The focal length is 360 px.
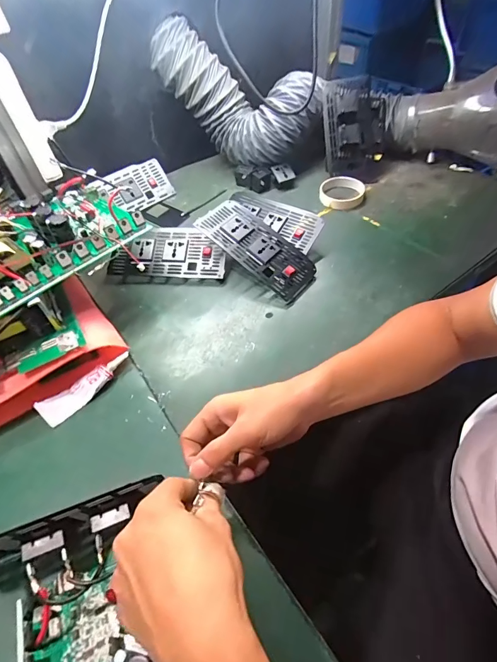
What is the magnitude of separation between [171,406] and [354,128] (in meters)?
0.612

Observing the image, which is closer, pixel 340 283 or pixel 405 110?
pixel 340 283

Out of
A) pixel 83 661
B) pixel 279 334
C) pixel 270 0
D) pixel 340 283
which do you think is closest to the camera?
pixel 83 661

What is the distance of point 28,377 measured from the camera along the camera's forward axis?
436mm

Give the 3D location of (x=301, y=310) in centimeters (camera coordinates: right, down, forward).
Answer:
(7.8, -3.0, 53.3)

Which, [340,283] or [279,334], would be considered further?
[340,283]

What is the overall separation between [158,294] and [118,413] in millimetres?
206

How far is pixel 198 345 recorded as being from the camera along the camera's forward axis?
1.674ft

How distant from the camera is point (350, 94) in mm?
692

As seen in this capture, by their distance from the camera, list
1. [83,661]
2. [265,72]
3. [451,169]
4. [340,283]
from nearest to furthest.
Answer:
[83,661]
[340,283]
[451,169]
[265,72]

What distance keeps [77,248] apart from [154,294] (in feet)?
0.478

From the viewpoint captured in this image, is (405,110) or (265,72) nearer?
(405,110)

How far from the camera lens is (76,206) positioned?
1.804ft

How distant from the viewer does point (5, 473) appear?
401 mm

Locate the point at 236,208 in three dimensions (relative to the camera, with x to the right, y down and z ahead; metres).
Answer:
(-0.019, -0.201, 0.599)

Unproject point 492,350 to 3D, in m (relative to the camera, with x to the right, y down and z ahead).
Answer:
(0.267, 0.021, 0.389)

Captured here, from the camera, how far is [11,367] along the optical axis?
43.1 centimetres

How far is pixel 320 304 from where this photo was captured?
21.17 inches

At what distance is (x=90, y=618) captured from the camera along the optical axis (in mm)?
319

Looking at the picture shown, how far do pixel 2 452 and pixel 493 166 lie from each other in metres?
0.924

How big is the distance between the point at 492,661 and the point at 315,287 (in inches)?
20.97

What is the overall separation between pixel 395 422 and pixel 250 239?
0.373 m

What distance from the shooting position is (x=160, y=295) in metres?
0.578
